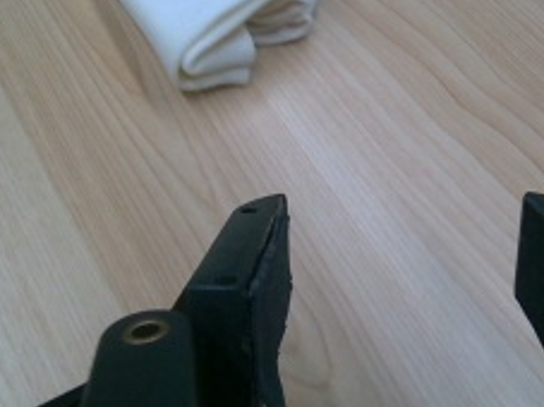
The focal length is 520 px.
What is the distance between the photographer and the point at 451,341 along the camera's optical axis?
6.14 inches

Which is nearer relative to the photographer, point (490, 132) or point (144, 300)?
point (144, 300)

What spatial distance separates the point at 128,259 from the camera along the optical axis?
16.5 cm

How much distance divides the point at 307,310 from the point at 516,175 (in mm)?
97

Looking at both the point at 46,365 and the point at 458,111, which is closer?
the point at 46,365

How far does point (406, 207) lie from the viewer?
0.178 m

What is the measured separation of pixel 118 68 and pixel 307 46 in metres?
0.072

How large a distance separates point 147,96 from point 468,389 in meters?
0.146

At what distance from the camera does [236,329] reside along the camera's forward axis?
7.3cm

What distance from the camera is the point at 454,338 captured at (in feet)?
0.513

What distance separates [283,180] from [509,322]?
88 mm

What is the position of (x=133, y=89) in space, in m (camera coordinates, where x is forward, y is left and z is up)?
(0.197, 0.048, 0.041)

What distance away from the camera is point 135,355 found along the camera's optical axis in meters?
0.066

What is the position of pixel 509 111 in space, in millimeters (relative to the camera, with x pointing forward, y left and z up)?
(203, -98, 39)

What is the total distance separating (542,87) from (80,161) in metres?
0.185

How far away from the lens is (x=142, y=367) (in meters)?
0.064

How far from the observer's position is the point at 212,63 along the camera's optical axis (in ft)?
0.630

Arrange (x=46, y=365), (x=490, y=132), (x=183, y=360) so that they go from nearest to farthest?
(x=183, y=360) → (x=46, y=365) → (x=490, y=132)

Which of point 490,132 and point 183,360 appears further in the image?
point 490,132

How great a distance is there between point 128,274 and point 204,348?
0.308 feet

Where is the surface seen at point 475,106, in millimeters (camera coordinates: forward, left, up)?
(204, -84, 40)

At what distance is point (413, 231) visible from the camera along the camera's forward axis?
17.4cm

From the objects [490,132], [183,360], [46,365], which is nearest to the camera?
[183,360]
